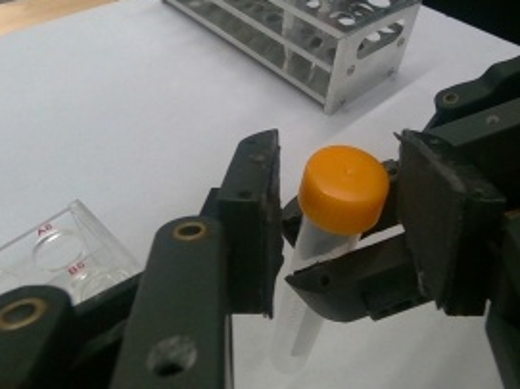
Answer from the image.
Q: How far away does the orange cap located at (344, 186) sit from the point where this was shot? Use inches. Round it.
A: 4 in.
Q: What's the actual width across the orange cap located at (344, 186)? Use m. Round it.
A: 0.02 m.
